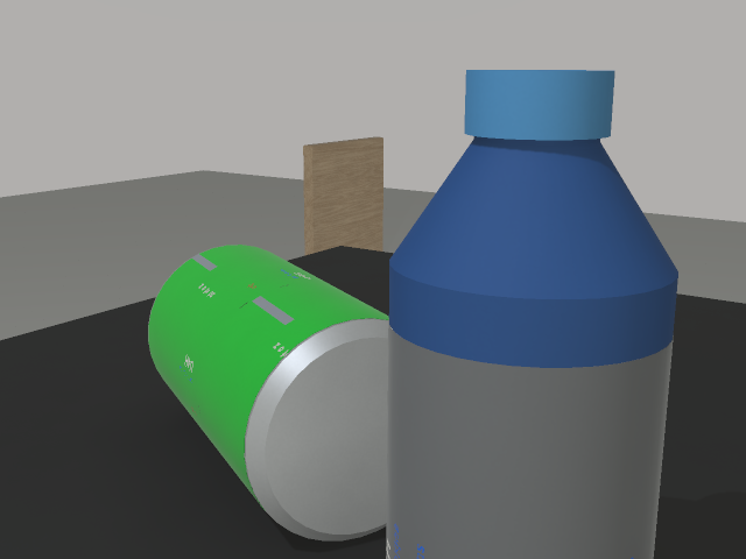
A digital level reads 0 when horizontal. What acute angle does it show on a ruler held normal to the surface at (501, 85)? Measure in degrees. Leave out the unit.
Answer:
0
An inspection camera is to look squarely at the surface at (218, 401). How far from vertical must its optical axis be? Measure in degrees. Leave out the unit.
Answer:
79
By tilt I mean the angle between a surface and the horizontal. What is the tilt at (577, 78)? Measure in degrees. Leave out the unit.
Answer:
90
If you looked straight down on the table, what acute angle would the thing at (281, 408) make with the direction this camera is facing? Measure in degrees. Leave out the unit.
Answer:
27
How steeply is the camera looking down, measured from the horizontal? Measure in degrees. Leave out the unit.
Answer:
14
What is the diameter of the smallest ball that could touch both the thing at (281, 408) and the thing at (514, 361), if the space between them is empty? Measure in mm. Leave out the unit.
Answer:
23
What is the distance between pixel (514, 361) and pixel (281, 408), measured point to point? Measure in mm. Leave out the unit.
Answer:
85
